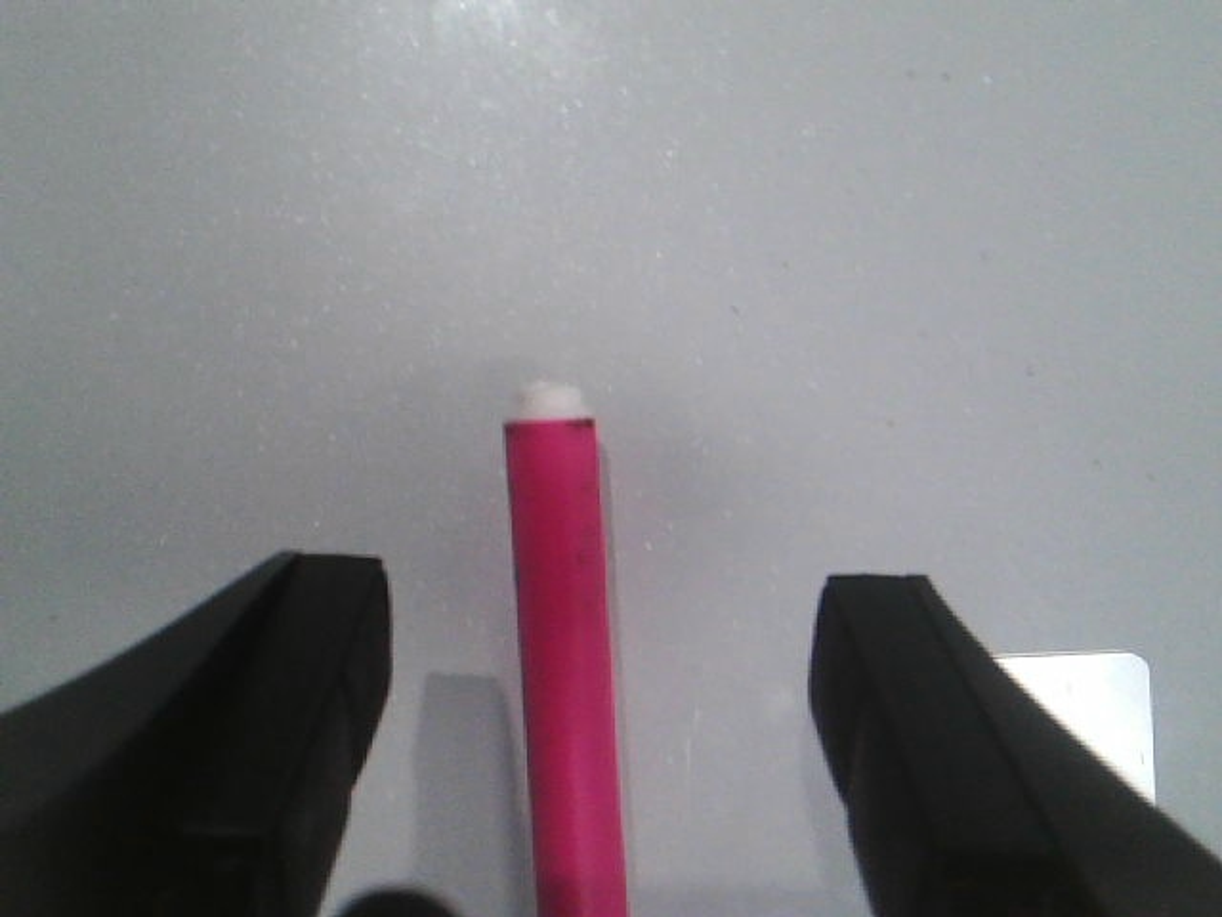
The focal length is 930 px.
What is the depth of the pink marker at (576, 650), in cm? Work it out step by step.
Real span ≈ 1.5 cm
Edge pixels: (522, 654), (609, 648)
Apparent span = √((609 - 522)² + (654 - 648)²) = 87 px
Distance from the camera = focal length · real span / apparent span = 930 · 1.5 / 87 = 16.0 cm
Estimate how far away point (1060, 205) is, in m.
0.168
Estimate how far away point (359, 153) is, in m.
0.171
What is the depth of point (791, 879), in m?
0.167
